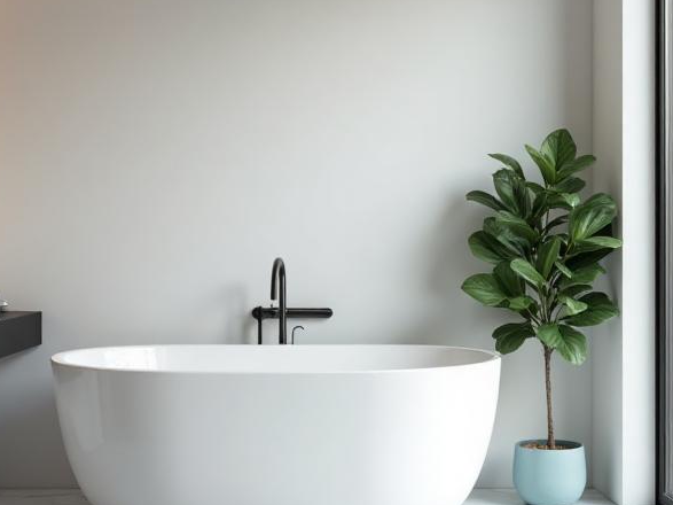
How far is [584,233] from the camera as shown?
3343 mm

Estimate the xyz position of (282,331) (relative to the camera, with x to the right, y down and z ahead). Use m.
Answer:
(-0.21, 0.30, 3.55)

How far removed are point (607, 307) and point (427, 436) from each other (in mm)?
926

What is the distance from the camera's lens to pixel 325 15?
3723 mm

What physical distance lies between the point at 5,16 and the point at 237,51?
3.11 ft

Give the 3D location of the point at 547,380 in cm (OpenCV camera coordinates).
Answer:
(79, 48, 350)

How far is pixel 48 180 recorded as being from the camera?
12.1 feet

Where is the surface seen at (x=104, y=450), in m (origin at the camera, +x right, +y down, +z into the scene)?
(-0.73, 0.62, 2.87)

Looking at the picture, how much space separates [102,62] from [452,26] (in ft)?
4.63

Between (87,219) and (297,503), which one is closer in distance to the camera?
(297,503)

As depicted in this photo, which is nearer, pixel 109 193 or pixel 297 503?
pixel 297 503

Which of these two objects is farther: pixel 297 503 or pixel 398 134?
pixel 398 134

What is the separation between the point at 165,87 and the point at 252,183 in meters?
0.52

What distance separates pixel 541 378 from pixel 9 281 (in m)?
2.17

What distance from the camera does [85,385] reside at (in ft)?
9.46

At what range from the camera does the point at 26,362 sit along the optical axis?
144 inches

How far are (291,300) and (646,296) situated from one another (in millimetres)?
1338

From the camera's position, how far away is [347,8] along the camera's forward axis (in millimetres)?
3727

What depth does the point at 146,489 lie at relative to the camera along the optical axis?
288cm

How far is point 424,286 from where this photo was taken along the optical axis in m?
3.73

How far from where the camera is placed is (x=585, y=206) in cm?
338
